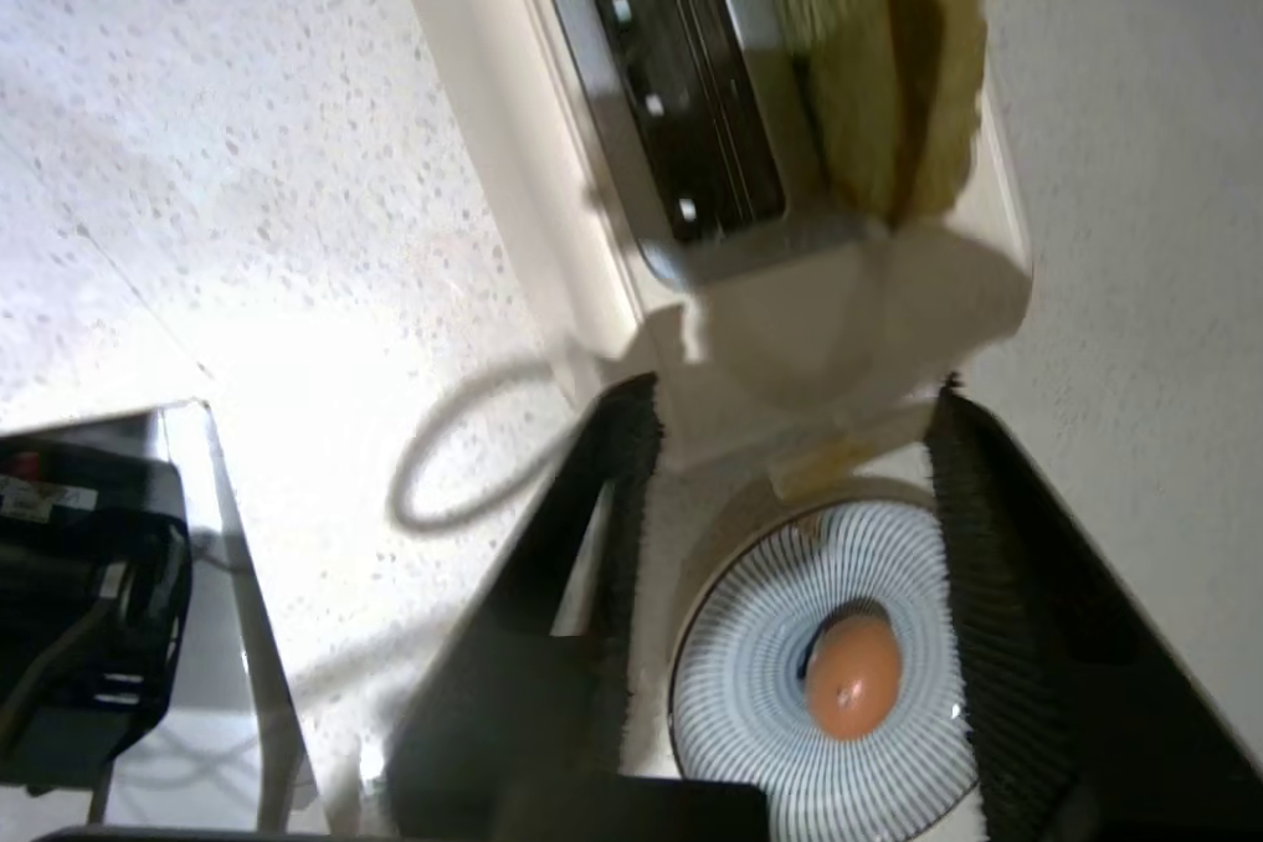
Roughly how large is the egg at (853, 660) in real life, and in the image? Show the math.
True size ≈ 5.7 cm
Opposite edges: (853, 615), (853, 739)
Apparent size = 739 − 615 = 124 px
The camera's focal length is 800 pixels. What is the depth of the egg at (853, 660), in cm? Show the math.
Depth = focal length × true size ÷ apparent size = 800 × 5.7 ÷ 124 = 36.8 cm
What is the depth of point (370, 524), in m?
0.327
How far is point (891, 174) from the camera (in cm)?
18.9
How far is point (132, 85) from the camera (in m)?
0.285
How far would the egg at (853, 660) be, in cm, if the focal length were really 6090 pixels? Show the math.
Depth = focal length × true size ÷ apparent size = 6090 × 5.7 ÷ 124 = 279.9 cm
